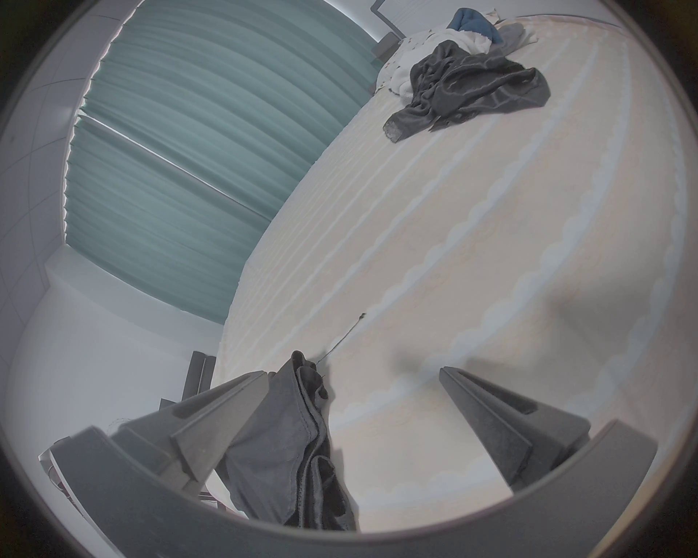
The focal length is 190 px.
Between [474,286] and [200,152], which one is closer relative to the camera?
[474,286]

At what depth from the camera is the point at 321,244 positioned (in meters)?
0.366

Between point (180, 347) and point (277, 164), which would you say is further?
point (180, 347)

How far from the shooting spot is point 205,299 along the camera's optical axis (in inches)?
74.29

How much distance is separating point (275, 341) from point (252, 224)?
1547mm

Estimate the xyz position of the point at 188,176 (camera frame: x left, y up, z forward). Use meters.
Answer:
(1.320, 0.850, 1.129)

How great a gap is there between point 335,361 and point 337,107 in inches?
66.88

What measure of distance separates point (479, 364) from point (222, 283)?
7.496 ft

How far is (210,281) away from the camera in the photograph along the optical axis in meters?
1.779

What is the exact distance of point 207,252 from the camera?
5.203ft

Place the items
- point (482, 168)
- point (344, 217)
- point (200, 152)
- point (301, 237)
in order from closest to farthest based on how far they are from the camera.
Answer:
point (482, 168), point (344, 217), point (301, 237), point (200, 152)

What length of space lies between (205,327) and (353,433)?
2.693 meters

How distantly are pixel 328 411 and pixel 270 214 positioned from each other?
1.695 meters

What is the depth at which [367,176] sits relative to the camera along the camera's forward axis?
0.351 metres

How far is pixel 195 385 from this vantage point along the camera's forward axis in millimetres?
1516

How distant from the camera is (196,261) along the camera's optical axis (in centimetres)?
159.4

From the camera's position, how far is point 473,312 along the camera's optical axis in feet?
0.385

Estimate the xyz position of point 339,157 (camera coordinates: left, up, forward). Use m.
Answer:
(0.035, 0.454, 0.625)

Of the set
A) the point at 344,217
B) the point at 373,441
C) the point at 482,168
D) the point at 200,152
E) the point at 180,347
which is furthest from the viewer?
the point at 180,347

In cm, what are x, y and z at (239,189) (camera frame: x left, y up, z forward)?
(90.7, 75.2, 134.3)

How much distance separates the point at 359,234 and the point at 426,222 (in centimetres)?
11.1

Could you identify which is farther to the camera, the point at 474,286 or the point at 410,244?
the point at 410,244

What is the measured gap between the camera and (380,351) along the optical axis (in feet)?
0.532
